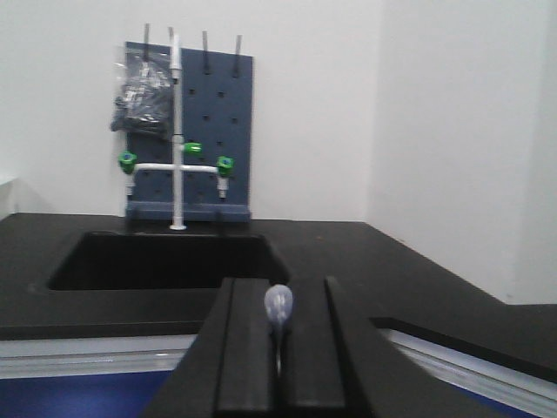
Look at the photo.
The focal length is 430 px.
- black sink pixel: (157, 259)
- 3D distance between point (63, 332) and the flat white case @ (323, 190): no flat white case in this image
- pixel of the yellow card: not in view
